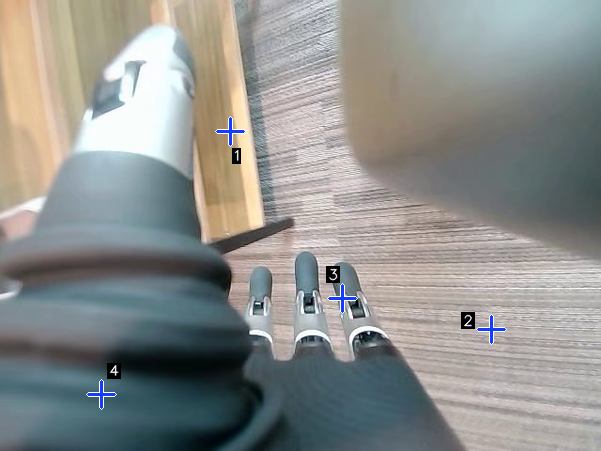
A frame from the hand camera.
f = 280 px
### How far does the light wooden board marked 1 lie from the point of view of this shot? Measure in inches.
21.9 inches.

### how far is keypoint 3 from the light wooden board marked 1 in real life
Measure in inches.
18.9 inches.

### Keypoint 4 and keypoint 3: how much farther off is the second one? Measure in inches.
4.2 inches.

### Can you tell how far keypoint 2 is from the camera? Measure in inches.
19.8 inches.

